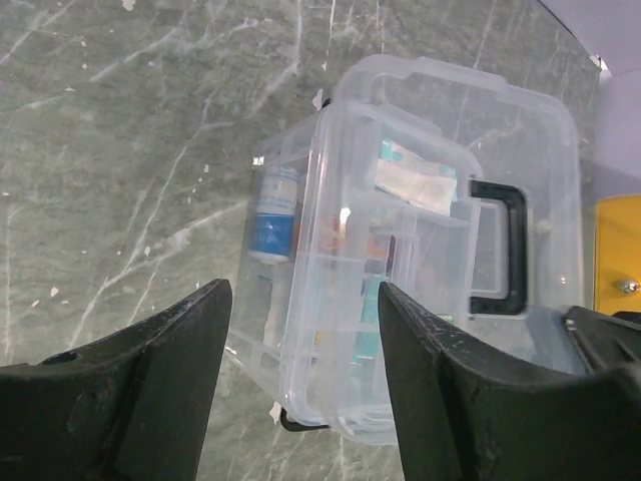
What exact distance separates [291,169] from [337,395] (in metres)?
0.18

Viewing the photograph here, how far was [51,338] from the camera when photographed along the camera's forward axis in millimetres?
272

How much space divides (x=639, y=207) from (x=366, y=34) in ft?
1.31

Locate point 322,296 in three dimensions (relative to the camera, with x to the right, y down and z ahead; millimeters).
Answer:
(2, 33, 242)

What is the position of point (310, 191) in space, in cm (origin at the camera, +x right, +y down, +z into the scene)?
(-0.5, -3.2, 24.3)

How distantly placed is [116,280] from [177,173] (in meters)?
0.10

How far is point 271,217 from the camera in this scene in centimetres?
32.9

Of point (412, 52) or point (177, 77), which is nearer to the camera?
point (177, 77)

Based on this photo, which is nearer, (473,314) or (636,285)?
(473,314)

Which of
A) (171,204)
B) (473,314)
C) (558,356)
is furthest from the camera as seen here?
(171,204)

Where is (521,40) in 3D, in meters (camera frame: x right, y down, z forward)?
(0.305, -0.306, 0.586)

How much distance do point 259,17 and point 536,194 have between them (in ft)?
0.92

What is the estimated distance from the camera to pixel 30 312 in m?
0.27

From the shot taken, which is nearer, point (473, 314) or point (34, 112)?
point (473, 314)

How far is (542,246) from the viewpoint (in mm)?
254

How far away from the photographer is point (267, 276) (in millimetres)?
361

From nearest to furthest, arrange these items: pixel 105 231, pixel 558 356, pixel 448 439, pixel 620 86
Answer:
pixel 448 439
pixel 558 356
pixel 105 231
pixel 620 86

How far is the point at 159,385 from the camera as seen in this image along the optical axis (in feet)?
0.27

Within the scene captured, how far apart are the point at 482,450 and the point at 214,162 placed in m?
0.31

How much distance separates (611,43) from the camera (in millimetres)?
699

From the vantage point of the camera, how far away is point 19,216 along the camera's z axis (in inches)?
10.27

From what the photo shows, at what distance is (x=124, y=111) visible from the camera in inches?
11.59

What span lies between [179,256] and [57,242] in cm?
8.5
